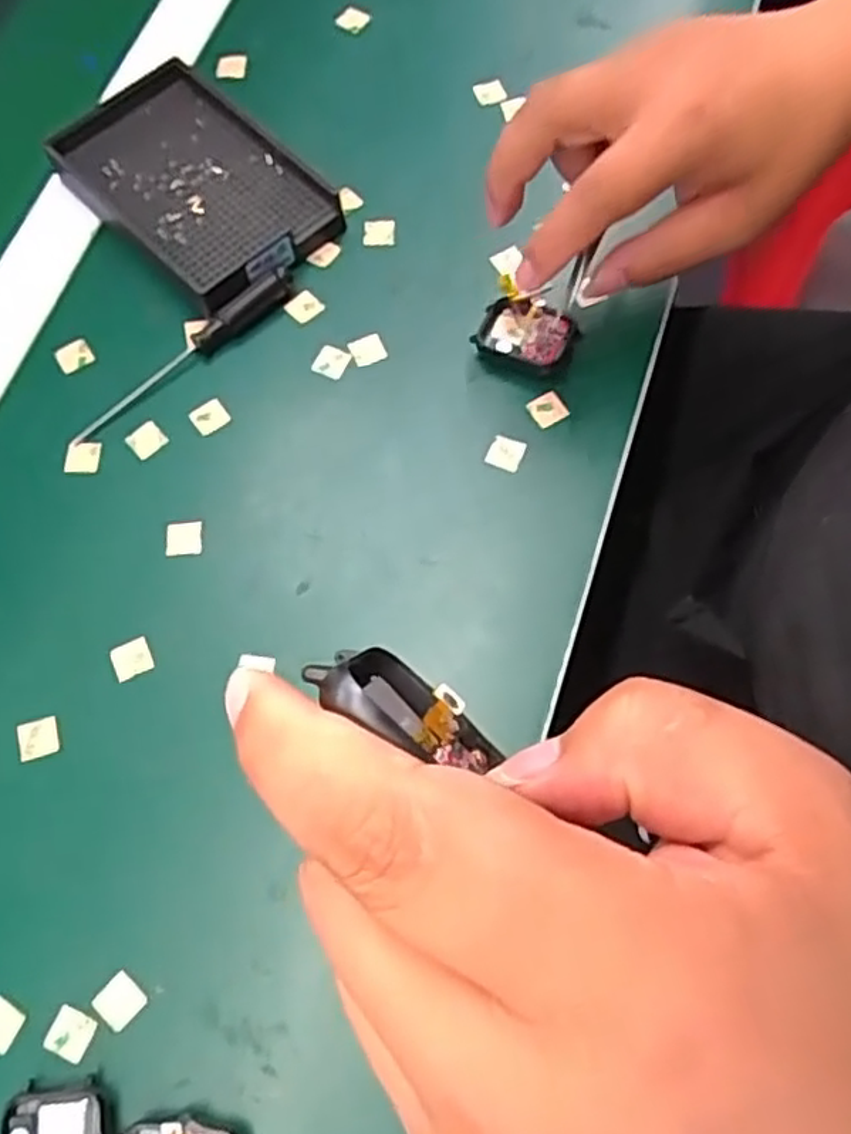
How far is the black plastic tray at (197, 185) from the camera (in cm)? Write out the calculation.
Edge pixels: (115, 95), (304, 259)
Actual size ≈ 13.0 cm
Size in the image = √((304 − 115)² + (259 − 95)²) = 250 px
Focal length ≈ 840 px
Distance from the camera = focal length × actual size ÷ size in the image = 840 × 13.0 ÷ 250 = 43.7 cm
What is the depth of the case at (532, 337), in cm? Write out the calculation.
Edge pixels: (484, 315), (570, 358)
Actual size ≈ 4.7 cm
Size in the image = √((570 − 484)² + (358 − 315)²) = 96 px
Distance from the camera = focal length × actual size ÷ size in the image = 840 × 4.7 ÷ 96 = 41.1 cm
